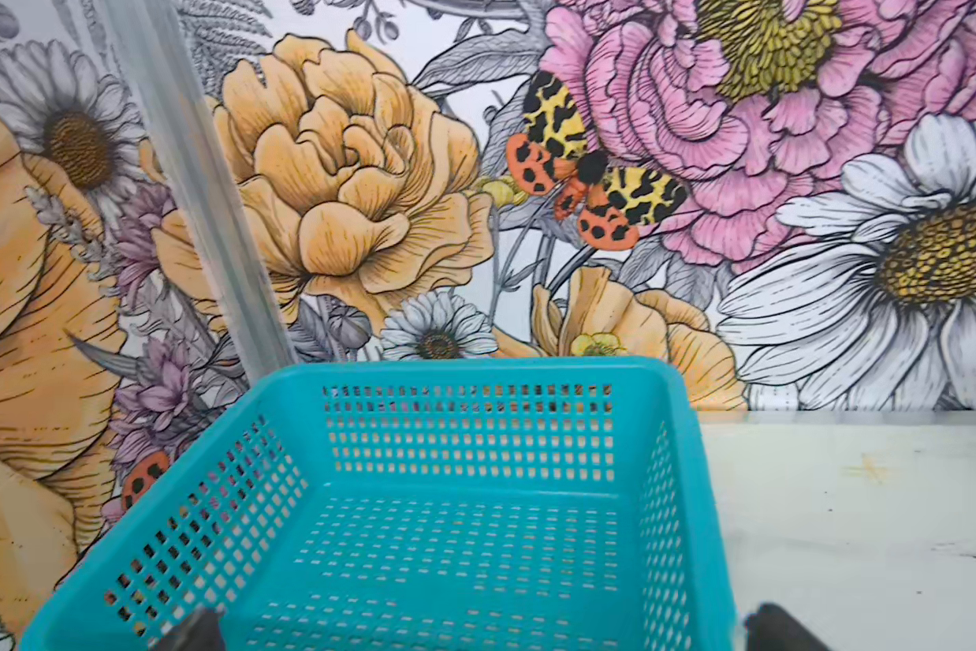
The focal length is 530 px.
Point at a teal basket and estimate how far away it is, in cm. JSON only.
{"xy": [694, 536], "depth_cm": 26.2}
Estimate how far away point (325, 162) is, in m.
0.492
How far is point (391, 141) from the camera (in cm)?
47.2
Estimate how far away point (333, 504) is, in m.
0.470
